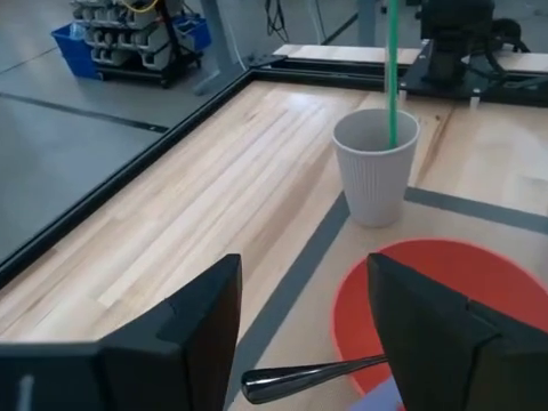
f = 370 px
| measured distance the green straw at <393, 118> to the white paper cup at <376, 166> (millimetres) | 51 |
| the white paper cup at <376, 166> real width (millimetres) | 67 |
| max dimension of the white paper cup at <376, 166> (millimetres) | 124 |
